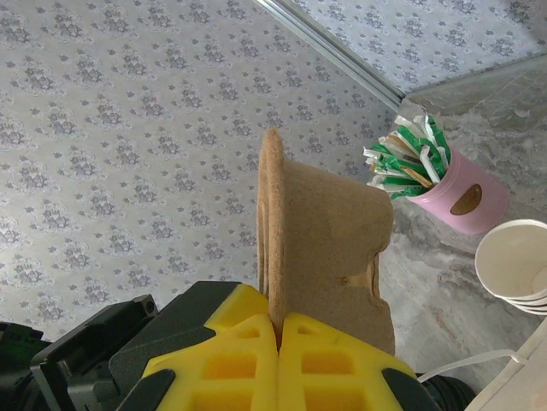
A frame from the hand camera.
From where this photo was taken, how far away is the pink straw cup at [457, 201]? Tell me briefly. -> 50.8cm.
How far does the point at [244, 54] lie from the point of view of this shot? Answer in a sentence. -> That's 77.4cm.
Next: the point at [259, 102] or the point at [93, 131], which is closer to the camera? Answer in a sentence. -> It looks like the point at [93, 131] is nearer.
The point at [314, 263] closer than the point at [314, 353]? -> nope
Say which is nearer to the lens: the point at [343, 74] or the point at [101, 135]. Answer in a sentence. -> The point at [101, 135] is closest.
